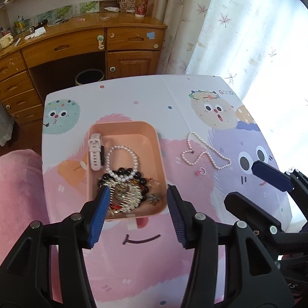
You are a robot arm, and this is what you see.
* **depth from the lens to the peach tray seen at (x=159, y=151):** 10.5 in
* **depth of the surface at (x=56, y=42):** 18.4 in
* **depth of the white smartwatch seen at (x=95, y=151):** 9.1 in
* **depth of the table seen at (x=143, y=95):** 15.1 in
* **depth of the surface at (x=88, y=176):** 8.6 in
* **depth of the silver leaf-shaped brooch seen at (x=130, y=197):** 9.2 in
